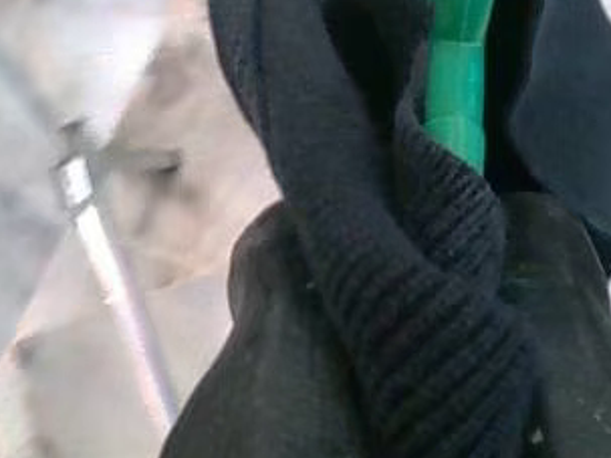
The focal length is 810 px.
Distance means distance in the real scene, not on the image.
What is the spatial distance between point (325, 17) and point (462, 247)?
0.038 m

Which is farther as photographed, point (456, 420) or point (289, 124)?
point (289, 124)

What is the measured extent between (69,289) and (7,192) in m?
0.175

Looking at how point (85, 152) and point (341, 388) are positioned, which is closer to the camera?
point (341, 388)

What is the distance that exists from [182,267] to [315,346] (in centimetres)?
87.8

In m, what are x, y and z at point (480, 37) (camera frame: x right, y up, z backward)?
(0.019, 0.021, -0.088)

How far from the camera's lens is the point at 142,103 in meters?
1.068

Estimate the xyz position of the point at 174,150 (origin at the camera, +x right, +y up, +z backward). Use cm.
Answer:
(-16.3, 9.8, -101.8)

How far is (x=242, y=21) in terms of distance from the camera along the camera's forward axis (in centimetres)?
9.5

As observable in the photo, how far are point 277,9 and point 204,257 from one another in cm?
84.7

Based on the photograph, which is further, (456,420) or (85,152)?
(85,152)

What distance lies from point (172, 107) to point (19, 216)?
0.234 m

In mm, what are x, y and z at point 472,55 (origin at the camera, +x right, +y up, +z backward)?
(18, 19, -87)

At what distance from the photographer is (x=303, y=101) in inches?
3.16

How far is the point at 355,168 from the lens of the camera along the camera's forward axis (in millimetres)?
71

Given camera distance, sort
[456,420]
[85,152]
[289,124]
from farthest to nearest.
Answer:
1. [85,152]
2. [289,124]
3. [456,420]

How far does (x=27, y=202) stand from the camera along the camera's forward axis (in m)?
1.002

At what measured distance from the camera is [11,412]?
859 millimetres

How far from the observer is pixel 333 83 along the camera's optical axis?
8.3 centimetres

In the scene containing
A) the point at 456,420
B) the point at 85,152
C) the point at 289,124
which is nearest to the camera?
the point at 456,420

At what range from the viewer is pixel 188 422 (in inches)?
2.58

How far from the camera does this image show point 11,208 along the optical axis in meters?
1.001
